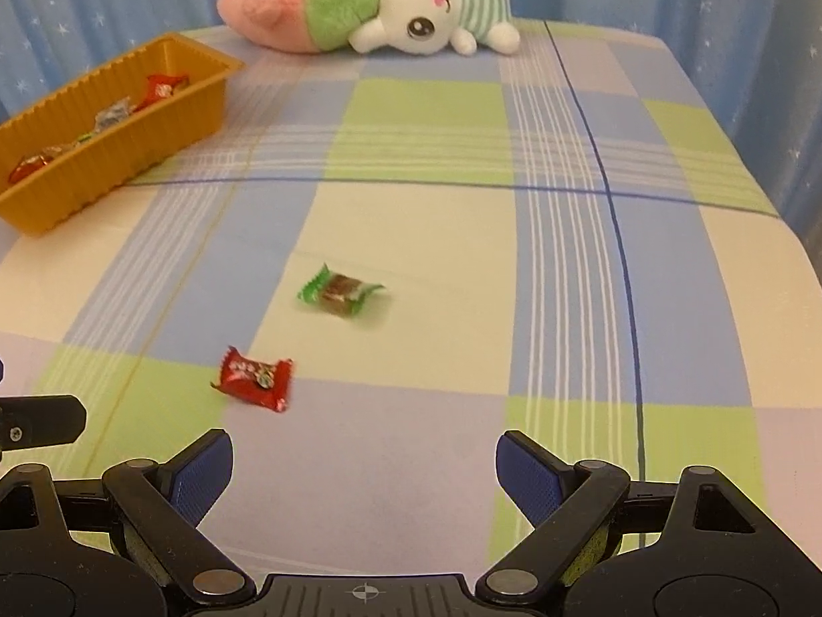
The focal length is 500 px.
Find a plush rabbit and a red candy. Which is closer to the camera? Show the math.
Plush rabbit: pixel (434, 4), depth ≈ 45.1 cm
Red candy: pixel (252, 381), depth ≈ 25.3 cm
Comparison: 25.3 < 45.1
Answer: red candy
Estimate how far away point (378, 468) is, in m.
0.231
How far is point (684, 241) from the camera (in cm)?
29.5
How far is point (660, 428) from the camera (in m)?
0.220
